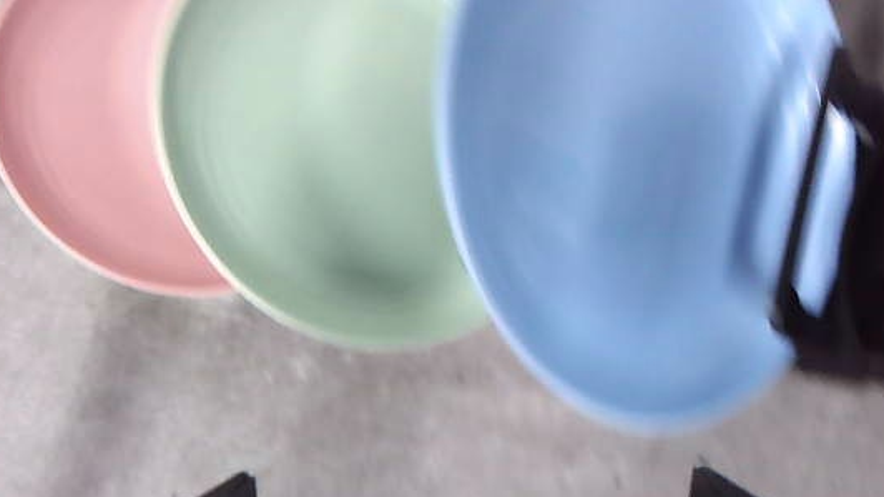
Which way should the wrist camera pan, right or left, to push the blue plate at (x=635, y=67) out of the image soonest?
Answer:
left
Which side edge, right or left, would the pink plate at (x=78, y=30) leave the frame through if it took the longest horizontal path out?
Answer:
right
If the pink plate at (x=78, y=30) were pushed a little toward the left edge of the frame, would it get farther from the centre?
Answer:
yes
